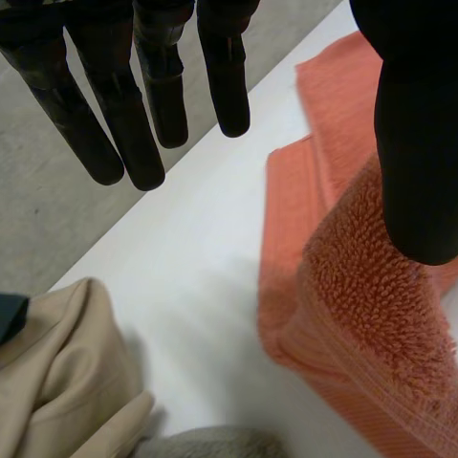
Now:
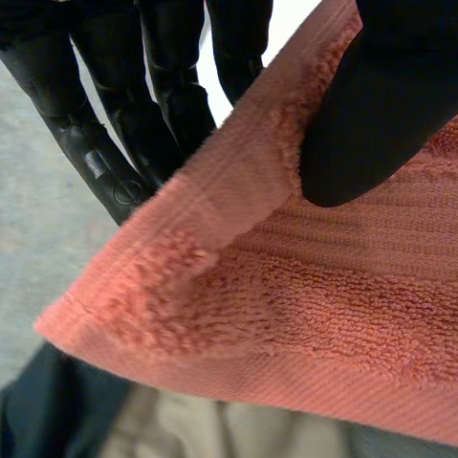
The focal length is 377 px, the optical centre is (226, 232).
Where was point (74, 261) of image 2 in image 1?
[9, 278]
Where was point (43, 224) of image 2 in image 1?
out of view
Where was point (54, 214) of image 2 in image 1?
[10, 230]
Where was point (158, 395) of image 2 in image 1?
out of view
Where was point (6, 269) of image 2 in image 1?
out of view
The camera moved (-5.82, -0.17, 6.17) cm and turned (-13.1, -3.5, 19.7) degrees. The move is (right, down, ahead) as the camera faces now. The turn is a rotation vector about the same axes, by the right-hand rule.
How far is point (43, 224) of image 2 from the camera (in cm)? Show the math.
In image 1: out of view, so can't triangulate
Depth by eye: about 52.5 cm
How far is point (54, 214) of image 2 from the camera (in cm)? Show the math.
In image 1: (10, 230)
Lens distortion: small
Without the rotation = (10, 230) rotated by (13.1, 3.5, -19.7) degrees = (35, 214)
Disparity in x = 35 - 54 = -19 px
Pixels from centre = 35 - 226 = -191 px
Depth = (focal length * move right - pixels from centre * move ahead) / disparity = (377 * (-5.82) - (-191) * 6.17) / (-19) = (-2194.14 - (-1178.47)) / (-19) = -1015.67 / (-19) = 53.5 cm
